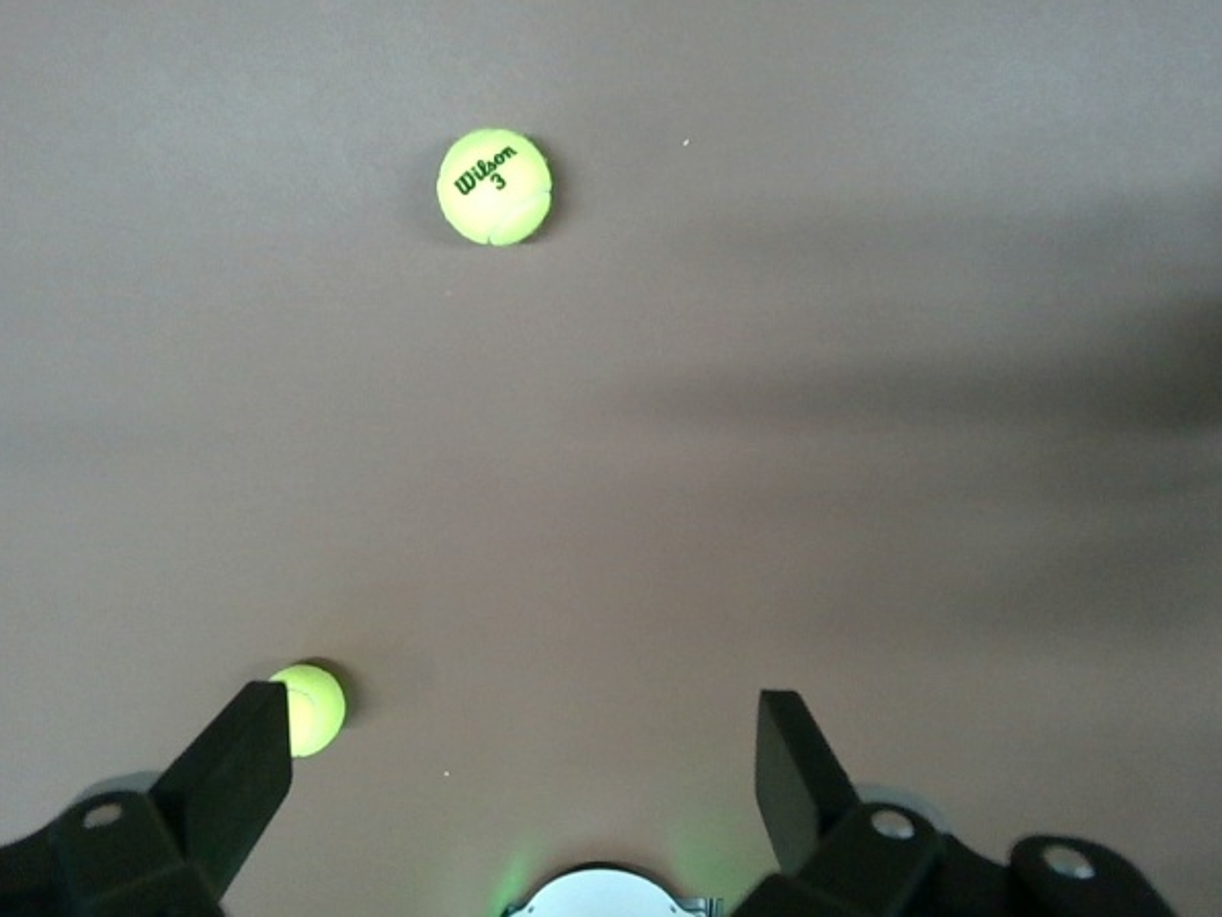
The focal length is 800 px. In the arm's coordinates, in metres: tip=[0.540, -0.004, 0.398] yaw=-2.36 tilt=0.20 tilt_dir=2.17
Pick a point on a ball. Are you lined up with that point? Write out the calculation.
Ball: pixel (493, 187)
Spot straight below the gripper: (579, 360)
Error right in the image ≈ -0.046 m
Error up in the image ≈ 0.114 m
Image right, in the arm's axes = (cos(yaw), sin(yaw)) = (cos(-2.36), sin(-2.36)) = (-0.710, -0.704)
Image up, in the arm's axes = (-sin(yaw), cos(yaw)) = (0.704, -0.710)
Move = error right × image right + error up × image up = -0.046 × (-0.710, -0.704) + 0.114 × (0.704, -0.710) = (0.113, -0.049) m
Target = tip + move = (0.540, -0.004) + (0.113, -0.049) = (0.653, -0.053) m
Distance to move = √(0.113² + (-0.049)²) = 0.123 m
Lined up (within 0.02 m)? 0.123 ≥ 0.02, so no
